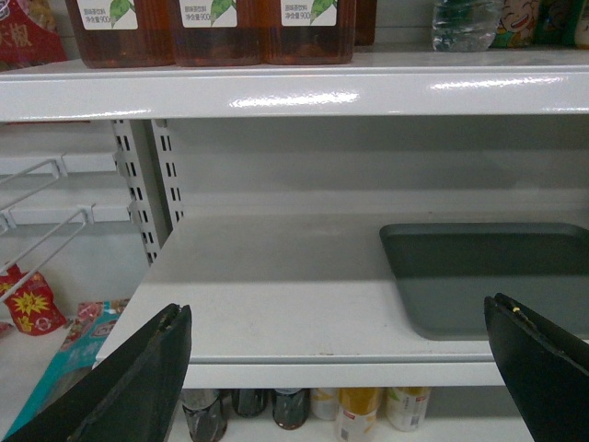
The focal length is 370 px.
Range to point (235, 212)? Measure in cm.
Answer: 69.8
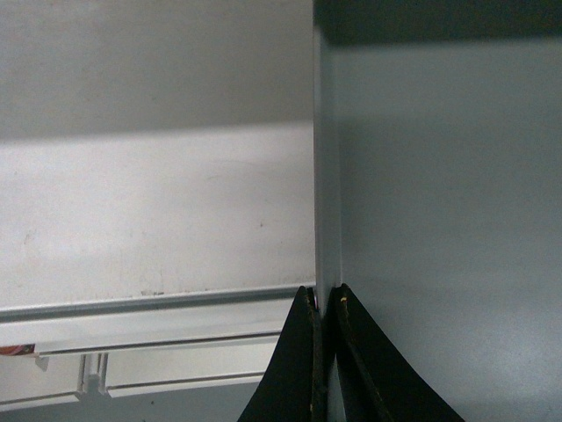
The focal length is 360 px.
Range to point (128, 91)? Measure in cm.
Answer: 28.3
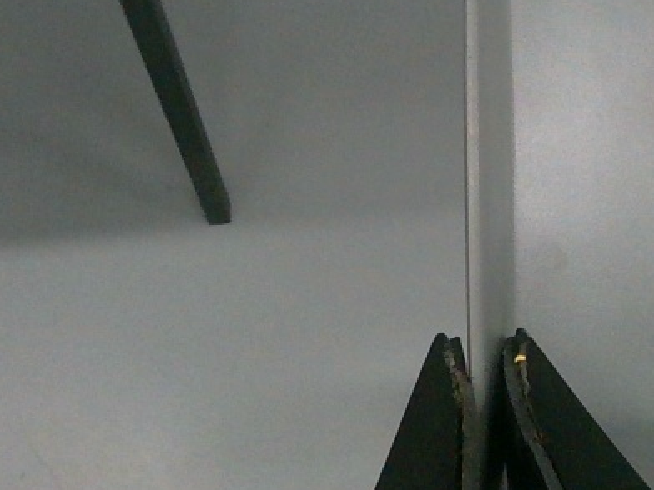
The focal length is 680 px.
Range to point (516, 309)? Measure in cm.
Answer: 11.0
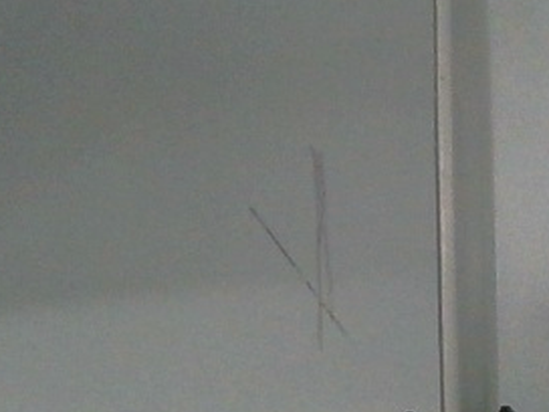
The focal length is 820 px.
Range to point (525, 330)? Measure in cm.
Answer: 10.8
